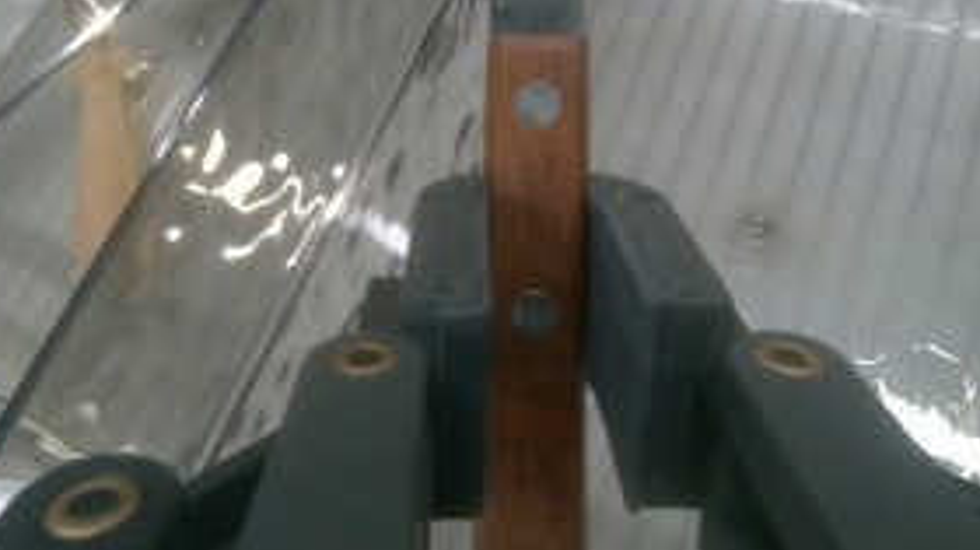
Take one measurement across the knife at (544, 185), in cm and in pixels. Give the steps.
True size ≈ 1.0 cm
Endpoints: (488, 185), (582, 186)
Apparent size = √((582 - 488)² + (186 - 185)²) = 94 px
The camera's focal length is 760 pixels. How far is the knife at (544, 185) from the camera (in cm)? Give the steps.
Depth = focal length · true size / apparent size = 760 · 1.0 / 94 = 8.1 cm
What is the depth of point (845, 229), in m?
0.201
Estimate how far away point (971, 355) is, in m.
0.183
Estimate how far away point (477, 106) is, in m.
0.189
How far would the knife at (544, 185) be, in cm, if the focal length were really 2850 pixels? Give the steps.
Depth = focal length · true size / apparent size = 2850 · 1.0 / 94 = 30.3 cm
